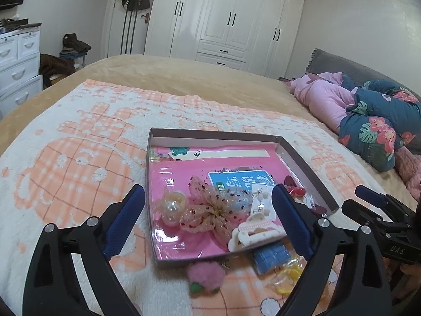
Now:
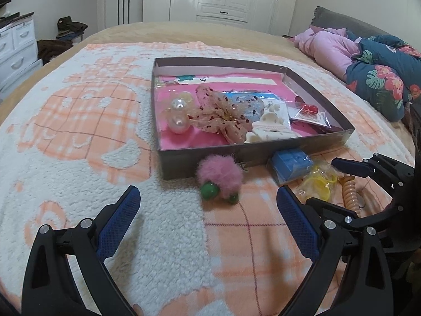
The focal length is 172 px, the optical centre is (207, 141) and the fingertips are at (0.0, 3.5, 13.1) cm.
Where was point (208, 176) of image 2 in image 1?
[196, 280]
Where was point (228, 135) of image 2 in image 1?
[216, 232]
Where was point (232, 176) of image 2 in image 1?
[215, 281]
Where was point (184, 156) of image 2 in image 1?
[176, 261]
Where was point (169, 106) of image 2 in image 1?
[163, 205]
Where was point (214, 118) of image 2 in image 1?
[204, 220]
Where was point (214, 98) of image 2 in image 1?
[205, 194]
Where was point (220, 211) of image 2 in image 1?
[204, 298]
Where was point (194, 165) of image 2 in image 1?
[185, 264]
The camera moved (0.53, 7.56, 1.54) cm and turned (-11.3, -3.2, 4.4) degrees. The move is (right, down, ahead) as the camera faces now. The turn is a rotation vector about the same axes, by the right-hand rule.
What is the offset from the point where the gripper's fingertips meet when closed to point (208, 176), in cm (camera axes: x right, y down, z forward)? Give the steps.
In image 1: (196, 280)
Lens distortion: too large to triangulate
Depth by eye ≈ 12.8 cm
Right of the camera = (x - centre x) × depth / focal length = (208 - 207) × 12.8 / 172 = 0.1 cm
Down from the camera = (y - centre y) × depth / focal length = (176 - 141) × 12.8 / 172 = 2.6 cm
Offset = (right, down, depth) - fingertips = (0.1, 2.6, 12.8) - (0.0, 3.5, 13.1) = (0.1, -0.9, -0.3) cm
Is that point where the fingertips would close? yes
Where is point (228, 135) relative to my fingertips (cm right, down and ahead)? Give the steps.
In image 1: (216, 232)
Lens distortion: too large to triangulate
Depth by eye ≈ 18.6 cm
Right of the camera = (x - centre x) × depth / focal length = (228 - 207) × 18.6 / 172 = 2.3 cm
Down from the camera = (y - centre y) × depth / focal length = (135 - 141) × 18.6 / 172 = -0.6 cm
Offset = (right, down, depth) - fingertips = (2.3, -0.6, 18.6) - (0.0, 3.5, 13.1) = (2.3, -4.1, 5.5) cm
Is that point where the fingertips would close? no
